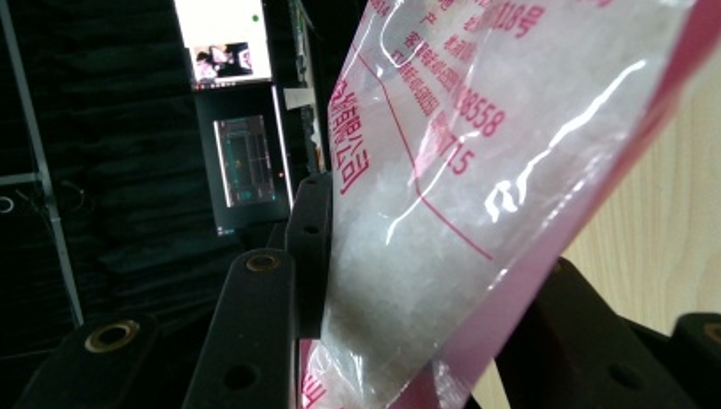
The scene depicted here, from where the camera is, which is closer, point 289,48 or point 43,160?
point 289,48

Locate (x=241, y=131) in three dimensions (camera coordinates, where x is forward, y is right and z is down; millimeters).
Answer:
(1867, -579, -354)

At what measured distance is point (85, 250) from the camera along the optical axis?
7.737 feet

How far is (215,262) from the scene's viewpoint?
2436mm

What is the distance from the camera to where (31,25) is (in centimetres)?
223.0

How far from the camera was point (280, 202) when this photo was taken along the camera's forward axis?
6.432ft

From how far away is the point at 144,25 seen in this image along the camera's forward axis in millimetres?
2284

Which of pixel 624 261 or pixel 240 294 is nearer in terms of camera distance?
pixel 240 294

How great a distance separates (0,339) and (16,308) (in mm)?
212

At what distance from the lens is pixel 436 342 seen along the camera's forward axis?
63mm

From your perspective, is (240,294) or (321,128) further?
(321,128)

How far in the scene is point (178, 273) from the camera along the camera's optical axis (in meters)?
2.426

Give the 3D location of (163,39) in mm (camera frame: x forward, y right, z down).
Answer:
(2296, -1189, -996)

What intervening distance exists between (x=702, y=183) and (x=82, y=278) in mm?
2944

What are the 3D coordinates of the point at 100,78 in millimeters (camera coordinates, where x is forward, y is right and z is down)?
(2275, -1566, -756)

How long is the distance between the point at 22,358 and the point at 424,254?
10.780 ft

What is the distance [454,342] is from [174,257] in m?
2.658

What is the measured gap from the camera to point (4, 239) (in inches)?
89.62

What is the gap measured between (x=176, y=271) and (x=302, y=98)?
1581mm

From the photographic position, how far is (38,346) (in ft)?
7.799

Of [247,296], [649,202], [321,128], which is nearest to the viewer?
[247,296]

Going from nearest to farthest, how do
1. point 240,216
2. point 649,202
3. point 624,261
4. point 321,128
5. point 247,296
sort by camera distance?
1. point 247,296
2. point 649,202
3. point 624,261
4. point 321,128
5. point 240,216

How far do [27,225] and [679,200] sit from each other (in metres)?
3.022
